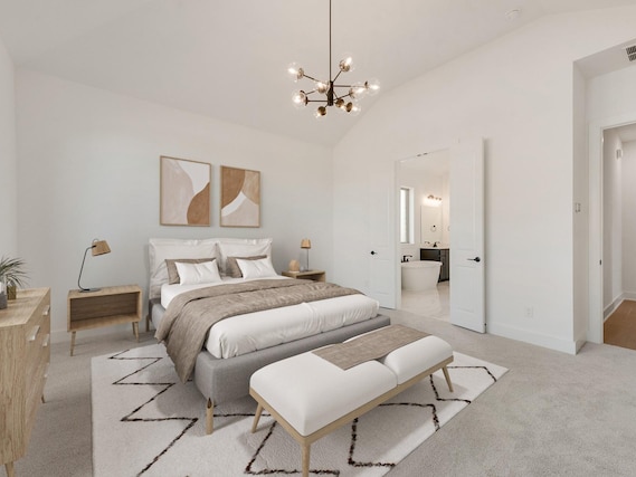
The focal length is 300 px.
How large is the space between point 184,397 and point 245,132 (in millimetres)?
3771

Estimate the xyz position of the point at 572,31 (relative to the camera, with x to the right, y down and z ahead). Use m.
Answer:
(2.60, -2.10, 3.09)

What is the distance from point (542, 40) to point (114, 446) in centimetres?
515

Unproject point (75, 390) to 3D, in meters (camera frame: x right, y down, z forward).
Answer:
(-1.88, 1.18, 2.35)

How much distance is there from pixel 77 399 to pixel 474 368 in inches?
127

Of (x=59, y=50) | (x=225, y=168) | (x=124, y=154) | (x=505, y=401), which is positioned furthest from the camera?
(x=225, y=168)

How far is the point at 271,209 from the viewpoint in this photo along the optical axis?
503 centimetres

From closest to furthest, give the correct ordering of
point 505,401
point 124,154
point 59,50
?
point 505,401 → point 59,50 → point 124,154

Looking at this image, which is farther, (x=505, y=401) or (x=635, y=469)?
(x=505, y=401)

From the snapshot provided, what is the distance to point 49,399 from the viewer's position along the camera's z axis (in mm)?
2223

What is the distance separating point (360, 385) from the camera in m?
1.67

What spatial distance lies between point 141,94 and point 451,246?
174 inches

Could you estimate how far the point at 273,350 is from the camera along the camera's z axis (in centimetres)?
219

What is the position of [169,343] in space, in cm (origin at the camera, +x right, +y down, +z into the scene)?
(-125, 88, 254)

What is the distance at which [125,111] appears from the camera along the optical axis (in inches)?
147

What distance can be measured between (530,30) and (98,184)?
5210mm

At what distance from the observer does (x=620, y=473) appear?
156 cm

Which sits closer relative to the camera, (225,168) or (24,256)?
(24,256)

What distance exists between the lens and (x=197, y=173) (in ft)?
13.9

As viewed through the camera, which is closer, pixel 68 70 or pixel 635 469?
pixel 635 469

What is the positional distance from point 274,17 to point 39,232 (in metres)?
3.41

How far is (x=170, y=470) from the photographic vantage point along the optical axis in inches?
61.5

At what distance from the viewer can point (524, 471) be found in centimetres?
156
